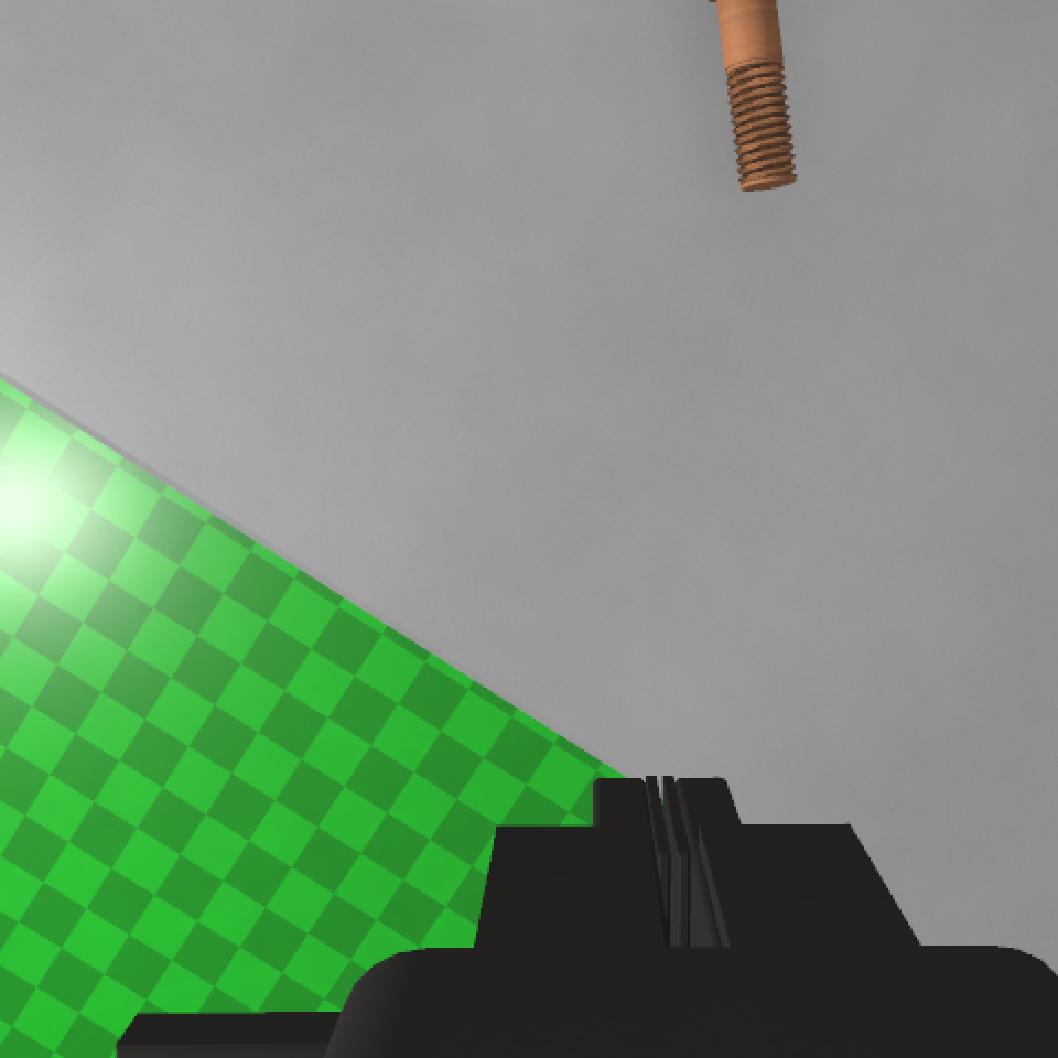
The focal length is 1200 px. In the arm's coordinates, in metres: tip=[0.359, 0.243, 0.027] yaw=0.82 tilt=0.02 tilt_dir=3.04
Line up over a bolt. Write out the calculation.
Bolt: pixel (757, 91)
Where the gripper would land: (635, 675)
Offset right in the picture ≈ 0.023 m
Offset up in the picture ≈ 0.120 m
Picture right, in the arm's axes = (cos(yaw), sin(yaw)) = (cos(0.82), sin(0.82)) = (0.682, 0.731)
Picture up, in the arm's axes = (-sin(yaw), cos(yaw)) = (-0.731, 0.682)
Move = offset right × picture right + offset up × picture up = 0.023 × (0.682, 0.731) + 0.120 × (-0.731, 0.682) = (-0.072, 0.099) m
New position = tip + move = (0.359, 0.243) + (-0.072, 0.099) = (0.287, 0.342) m
Distance to move = √((-0.072)² + 0.099²) = 0.122 m
Lined up before the move (within 0.02 m)? 0.122 ≥ 0.02, so no
